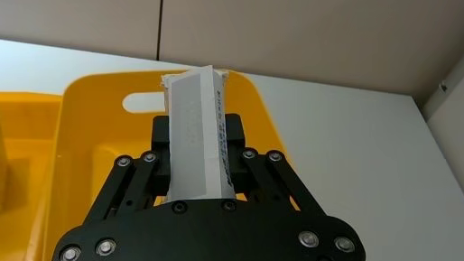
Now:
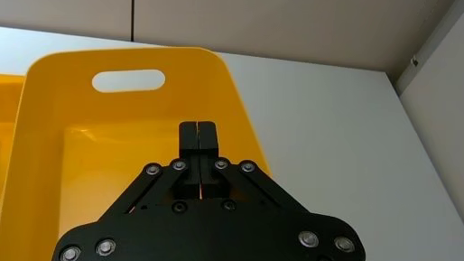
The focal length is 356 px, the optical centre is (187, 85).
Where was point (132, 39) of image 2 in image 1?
[157, 57]
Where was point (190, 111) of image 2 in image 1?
hidden
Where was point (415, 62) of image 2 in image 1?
[444, 88]
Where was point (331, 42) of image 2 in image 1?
[357, 65]
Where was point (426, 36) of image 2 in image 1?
[455, 61]
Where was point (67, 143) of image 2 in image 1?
[95, 161]
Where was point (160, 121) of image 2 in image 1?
hidden
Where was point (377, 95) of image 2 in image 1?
[404, 119]
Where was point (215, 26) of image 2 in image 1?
[240, 47]
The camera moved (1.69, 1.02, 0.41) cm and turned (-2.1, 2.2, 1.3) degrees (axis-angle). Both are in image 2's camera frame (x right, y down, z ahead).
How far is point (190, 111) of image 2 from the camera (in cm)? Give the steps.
In image 1: hidden, so can't triangulate
Depth by eye ≈ 44.3 cm
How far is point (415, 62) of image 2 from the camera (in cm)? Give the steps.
In image 1: (444, 88)
Lens distortion: small
With the camera's turn undone = (444, 88) rotated by (2.1, -2.2, -1.3) degrees = (424, 70)
Disparity in x = 424 - 415 = 9 px, too small to triangulate
Depth by eye ≈ 56.7 cm
